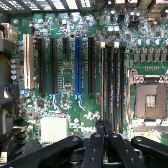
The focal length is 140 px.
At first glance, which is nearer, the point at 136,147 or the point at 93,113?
the point at 136,147

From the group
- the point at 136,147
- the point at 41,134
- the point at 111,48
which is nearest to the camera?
the point at 136,147

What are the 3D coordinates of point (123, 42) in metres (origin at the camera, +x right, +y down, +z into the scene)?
(0.058, -0.061, 0.199)

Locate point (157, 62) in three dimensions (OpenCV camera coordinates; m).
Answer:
(0.116, -0.034, 0.211)

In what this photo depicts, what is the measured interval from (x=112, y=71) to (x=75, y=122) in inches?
4.13

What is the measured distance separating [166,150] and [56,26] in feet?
0.725

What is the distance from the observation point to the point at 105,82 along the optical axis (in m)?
0.221

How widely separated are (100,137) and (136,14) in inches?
7.25

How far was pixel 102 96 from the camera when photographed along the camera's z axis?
223 mm

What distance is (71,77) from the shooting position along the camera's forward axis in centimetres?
23.0

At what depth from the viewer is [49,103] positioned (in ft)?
0.781

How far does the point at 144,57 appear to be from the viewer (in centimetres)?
20.8

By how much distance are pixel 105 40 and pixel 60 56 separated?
0.076m

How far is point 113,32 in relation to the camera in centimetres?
21.7

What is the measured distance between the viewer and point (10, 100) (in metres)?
0.184

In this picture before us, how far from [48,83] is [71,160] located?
157 mm

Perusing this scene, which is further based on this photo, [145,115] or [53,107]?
[53,107]

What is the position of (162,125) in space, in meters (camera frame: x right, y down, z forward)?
(0.126, 0.067, 0.211)

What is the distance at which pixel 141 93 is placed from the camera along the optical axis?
215 mm

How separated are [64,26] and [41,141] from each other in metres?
0.195

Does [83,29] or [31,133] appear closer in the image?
[83,29]

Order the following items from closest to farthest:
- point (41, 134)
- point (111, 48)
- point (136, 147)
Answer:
1. point (136, 147)
2. point (111, 48)
3. point (41, 134)

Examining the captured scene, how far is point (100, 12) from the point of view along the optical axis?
0.716 ft
